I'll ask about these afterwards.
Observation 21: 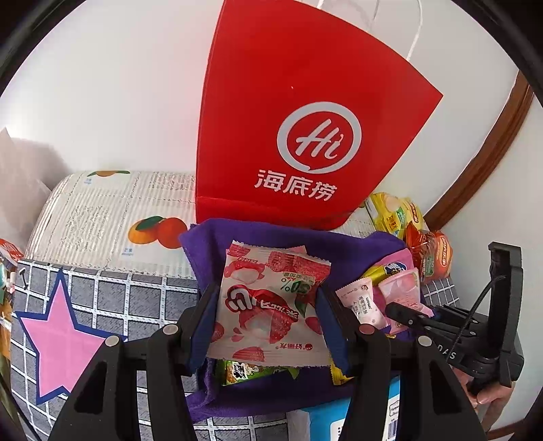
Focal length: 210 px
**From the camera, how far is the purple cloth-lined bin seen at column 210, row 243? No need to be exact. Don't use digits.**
twenty-two centimetres

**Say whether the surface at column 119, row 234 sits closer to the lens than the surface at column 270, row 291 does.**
no

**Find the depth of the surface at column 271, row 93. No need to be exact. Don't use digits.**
fourteen centimetres

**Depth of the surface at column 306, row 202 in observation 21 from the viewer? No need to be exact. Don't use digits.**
twenty-six centimetres

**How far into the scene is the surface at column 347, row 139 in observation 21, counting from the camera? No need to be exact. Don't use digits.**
eighteen centimetres

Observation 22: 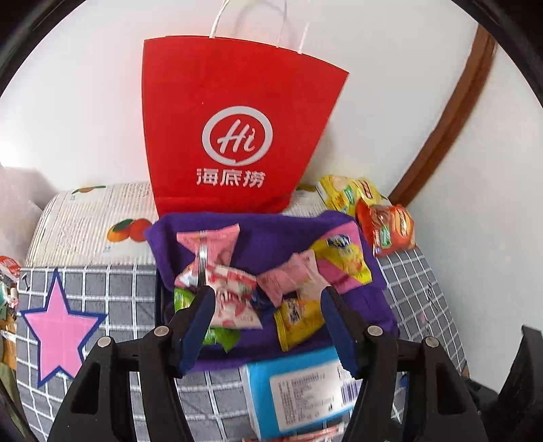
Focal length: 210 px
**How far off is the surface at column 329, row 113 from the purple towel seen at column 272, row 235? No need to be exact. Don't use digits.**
twenty centimetres

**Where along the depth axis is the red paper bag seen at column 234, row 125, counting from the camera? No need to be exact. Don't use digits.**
twenty-one centimetres

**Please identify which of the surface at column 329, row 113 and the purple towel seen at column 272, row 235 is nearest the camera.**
the surface at column 329, row 113

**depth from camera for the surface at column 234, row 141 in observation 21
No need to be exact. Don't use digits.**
eighteen centimetres

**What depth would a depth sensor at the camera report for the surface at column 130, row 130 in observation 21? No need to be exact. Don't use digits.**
twenty-three centimetres

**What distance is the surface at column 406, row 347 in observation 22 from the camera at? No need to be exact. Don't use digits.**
six centimetres

